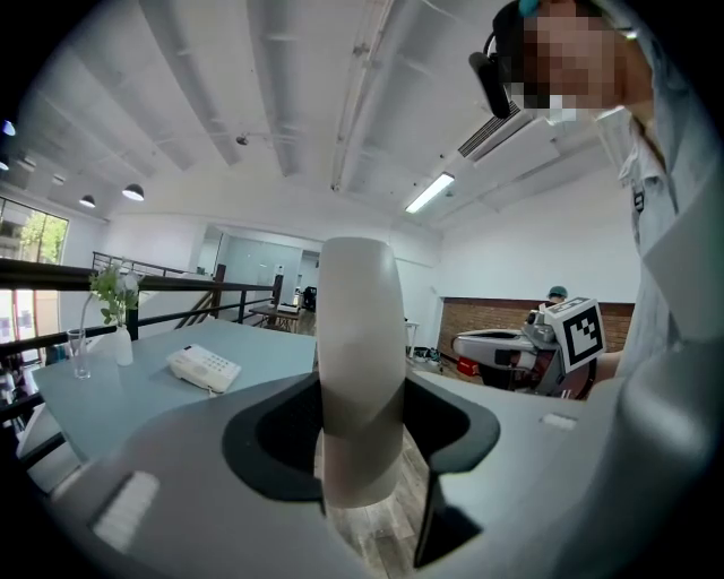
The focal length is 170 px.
In terms of distance to the camera, which is greater: the handset near (x=360, y=372) or the point at (x=258, y=379)? The point at (x=258, y=379)
the camera and the point at (x=457, y=147) more than 3 feet apart? Yes
Can you tell how far the point at (x=507, y=205) is from the camera (feet)? 7.7 feet
Depth to the point at (x=473, y=244), please. Give it in feet. 10.2 feet
How far is the point at (x=343, y=174) from where the picture was taken (feet)? 9.6 feet
